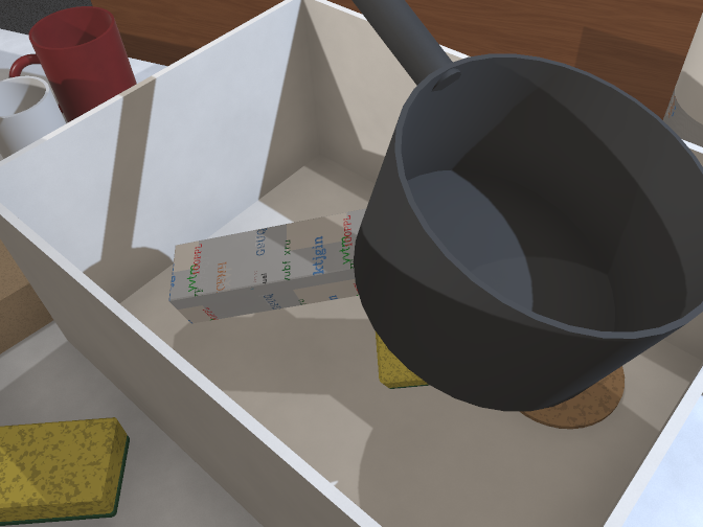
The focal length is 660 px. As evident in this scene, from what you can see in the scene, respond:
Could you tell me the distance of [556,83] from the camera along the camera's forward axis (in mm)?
369

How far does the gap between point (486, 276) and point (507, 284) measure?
1.3 centimetres

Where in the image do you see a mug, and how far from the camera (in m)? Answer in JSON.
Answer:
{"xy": [80, 65], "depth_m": 0.650}

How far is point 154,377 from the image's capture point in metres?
0.368

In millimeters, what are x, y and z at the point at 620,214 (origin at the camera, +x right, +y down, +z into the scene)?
(161, -29, 393)

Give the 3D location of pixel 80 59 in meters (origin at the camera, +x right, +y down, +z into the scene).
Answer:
(-0.265, -0.200, 0.646)

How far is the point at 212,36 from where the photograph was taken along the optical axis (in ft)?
3.640

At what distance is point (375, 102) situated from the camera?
1.846ft

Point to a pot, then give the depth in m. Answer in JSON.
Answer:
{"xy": [528, 225], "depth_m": 0.417}

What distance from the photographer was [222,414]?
12.00 inches

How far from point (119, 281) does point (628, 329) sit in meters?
0.386

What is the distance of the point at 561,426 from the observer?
45.5cm

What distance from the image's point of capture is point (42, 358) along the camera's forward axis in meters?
0.528

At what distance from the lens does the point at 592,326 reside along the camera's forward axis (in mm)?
385
